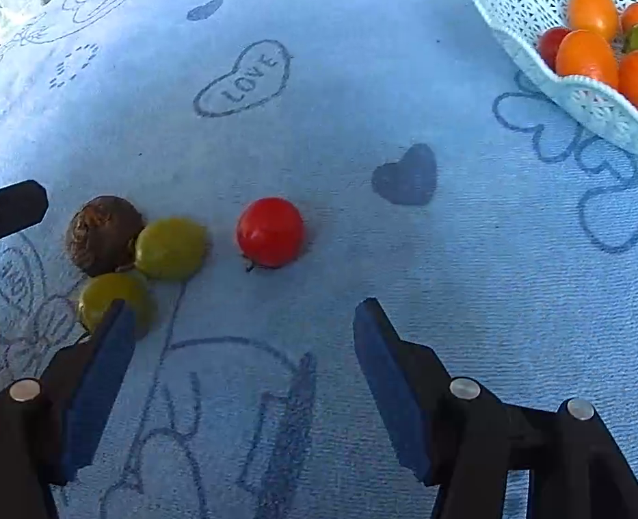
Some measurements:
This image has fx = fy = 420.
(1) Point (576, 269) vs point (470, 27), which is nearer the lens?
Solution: Point (576, 269)
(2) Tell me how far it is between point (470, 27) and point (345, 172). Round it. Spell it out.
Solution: Fifteen centimetres
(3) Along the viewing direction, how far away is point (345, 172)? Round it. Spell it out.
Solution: Nineteen centimetres
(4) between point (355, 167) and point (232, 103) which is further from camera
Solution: Point (232, 103)
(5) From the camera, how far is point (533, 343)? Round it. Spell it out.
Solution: Fourteen centimetres
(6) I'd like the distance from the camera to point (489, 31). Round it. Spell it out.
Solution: Twenty-three centimetres
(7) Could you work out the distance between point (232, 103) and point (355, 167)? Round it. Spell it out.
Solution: Nine centimetres
